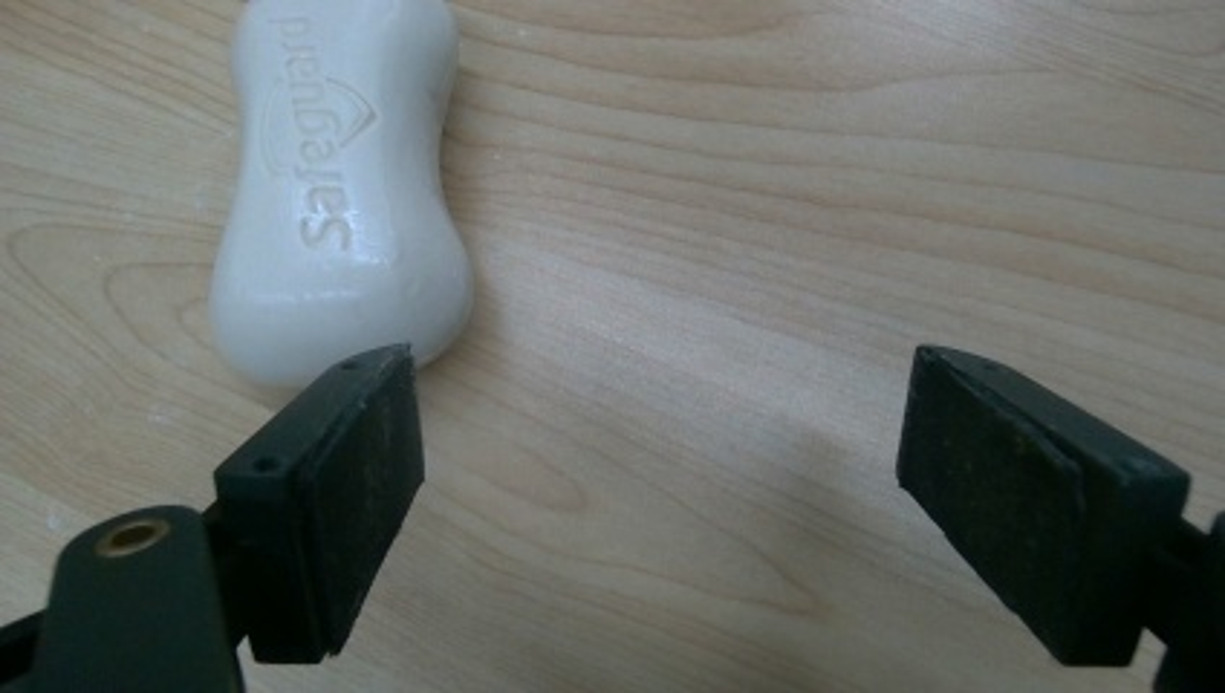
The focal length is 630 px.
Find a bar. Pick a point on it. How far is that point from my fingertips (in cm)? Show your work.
Where the fingertips would meet: pixel (661, 382), depth: about 11.2 cm
Bar: pixel (339, 186), depth: about 11.4 cm
Forward = object depth - fingertip depth = 11.4 - 11.2 = 0.2 cm
Right of the fingertips: about -5.8 cm
Down from the fingertips: about -3.6 cm
Distance = sqrt(forward^2 + right^2 + down^2) = sqrt(0.2^2 + (-5.8)^2 + (-3.6)^2) = 6.8 cm
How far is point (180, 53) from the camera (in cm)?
16.7
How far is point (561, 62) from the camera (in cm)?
15.6
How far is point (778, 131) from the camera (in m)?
0.15
